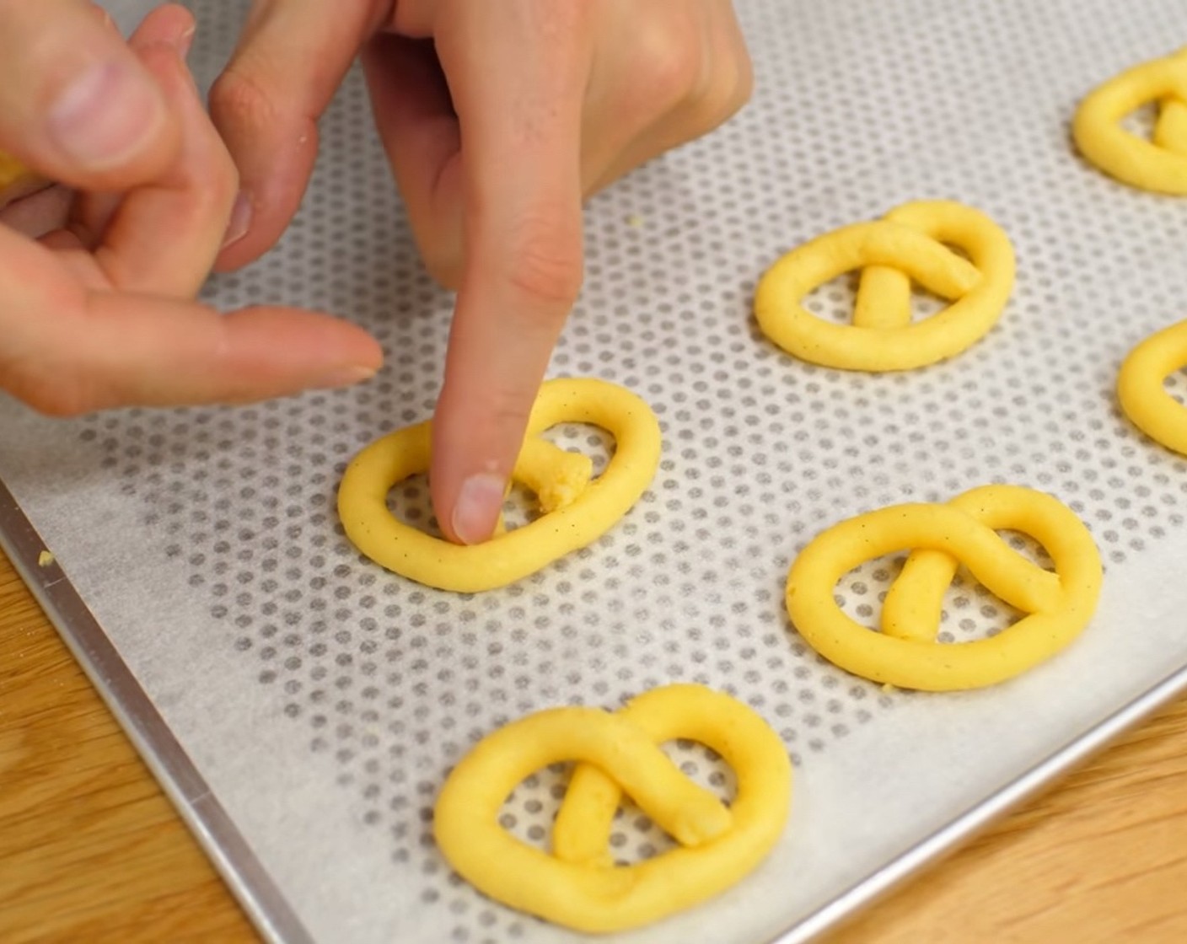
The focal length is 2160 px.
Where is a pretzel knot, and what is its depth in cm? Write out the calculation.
Pixel: (597, 799)
Edges: (437, 842), (790, 775)
Size in the image = √((790 - 437)² + (842 - 775)²) = 359 px
Actual size ≈ 6.2 cm
Depth = focal length · actual size / size in the image = 2160 · 6.2 / 359 = 37.3 cm
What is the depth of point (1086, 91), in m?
0.53
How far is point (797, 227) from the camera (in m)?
0.49
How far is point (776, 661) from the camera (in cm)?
40.2
